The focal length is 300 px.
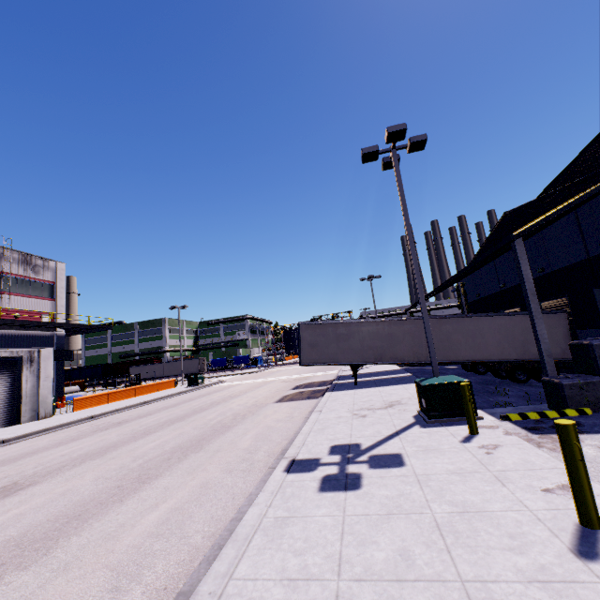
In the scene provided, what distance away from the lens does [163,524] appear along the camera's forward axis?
211 inches

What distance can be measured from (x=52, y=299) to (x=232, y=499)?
3506 cm

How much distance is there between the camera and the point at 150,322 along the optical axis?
7725 centimetres

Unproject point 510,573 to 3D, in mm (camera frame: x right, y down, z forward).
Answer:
(2143, 2783, 3055)

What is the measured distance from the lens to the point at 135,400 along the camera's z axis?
25.7 m

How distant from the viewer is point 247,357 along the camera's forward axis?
70.6 metres

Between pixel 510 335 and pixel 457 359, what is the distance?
3190mm

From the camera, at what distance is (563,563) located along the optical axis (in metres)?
3.09

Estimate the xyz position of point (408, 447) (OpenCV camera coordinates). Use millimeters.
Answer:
(2484, 3388, 6883)

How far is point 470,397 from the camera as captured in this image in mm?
7309

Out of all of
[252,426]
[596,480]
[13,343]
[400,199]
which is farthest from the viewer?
[13,343]

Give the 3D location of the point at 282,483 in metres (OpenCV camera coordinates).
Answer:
(-0.34, 3.56, 5.82)

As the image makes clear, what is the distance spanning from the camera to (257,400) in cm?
1880

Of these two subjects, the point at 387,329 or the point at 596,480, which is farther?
the point at 387,329

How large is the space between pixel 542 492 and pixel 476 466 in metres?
1.17

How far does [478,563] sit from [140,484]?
291 inches

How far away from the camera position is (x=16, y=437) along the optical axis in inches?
596

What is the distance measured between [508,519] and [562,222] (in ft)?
59.8

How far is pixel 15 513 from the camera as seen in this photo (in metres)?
6.61

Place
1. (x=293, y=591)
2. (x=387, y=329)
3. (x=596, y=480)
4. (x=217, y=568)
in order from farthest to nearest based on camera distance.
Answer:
(x=387, y=329)
(x=596, y=480)
(x=217, y=568)
(x=293, y=591)

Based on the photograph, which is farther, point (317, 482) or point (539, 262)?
point (539, 262)

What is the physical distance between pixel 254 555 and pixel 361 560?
135 cm

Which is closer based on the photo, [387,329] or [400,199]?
[400,199]
